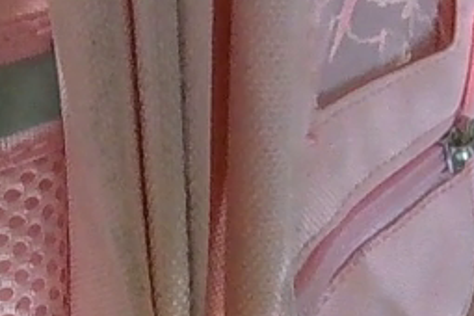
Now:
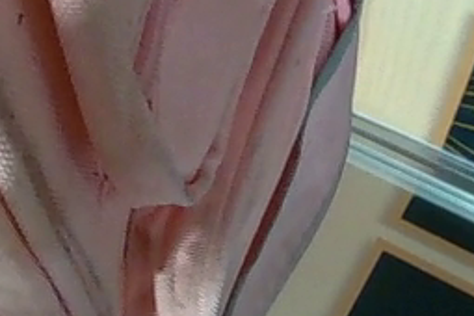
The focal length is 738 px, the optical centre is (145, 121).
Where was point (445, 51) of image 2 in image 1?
out of view
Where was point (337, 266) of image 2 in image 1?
out of view
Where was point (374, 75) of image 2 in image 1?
out of view
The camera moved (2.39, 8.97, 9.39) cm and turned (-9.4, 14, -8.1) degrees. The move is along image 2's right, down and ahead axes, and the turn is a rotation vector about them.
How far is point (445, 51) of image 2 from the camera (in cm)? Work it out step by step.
In image 1: out of view, so can't triangulate
Depth ≈ 67.8 cm
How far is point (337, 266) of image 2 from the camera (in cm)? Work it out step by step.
In image 1: out of view, so can't triangulate
Depth ≈ 78.5 cm
